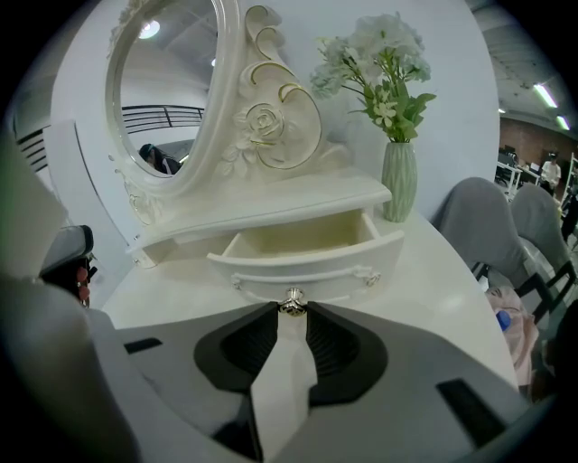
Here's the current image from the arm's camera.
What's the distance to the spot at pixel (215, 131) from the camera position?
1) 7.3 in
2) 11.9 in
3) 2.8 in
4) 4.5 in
1) 7.3 in
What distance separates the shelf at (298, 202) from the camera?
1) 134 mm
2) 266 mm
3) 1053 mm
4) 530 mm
1) 134 mm
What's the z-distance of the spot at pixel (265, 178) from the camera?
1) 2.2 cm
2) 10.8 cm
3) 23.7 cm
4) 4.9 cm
3) 23.7 cm
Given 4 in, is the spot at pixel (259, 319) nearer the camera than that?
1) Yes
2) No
1) Yes
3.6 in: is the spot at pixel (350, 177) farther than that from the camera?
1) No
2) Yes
2) Yes
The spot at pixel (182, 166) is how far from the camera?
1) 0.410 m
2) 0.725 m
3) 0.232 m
3) 0.232 m
